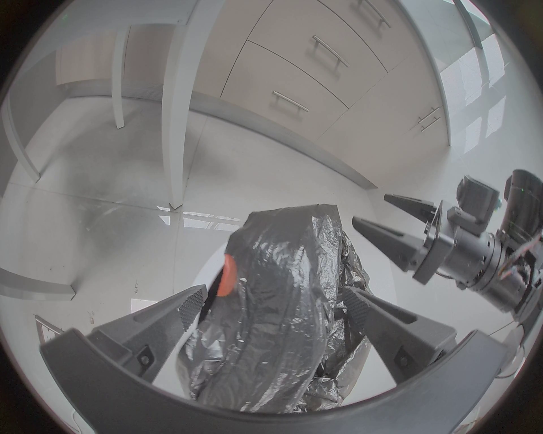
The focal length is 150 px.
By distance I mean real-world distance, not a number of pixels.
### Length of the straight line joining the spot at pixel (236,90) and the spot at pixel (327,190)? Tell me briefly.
61.3 cm

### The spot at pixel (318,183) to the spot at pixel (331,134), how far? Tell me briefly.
Around 24.8 cm.

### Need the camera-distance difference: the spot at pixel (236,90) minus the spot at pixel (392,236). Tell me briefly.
It's 29.9 cm farther away.

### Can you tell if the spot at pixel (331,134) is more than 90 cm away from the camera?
no

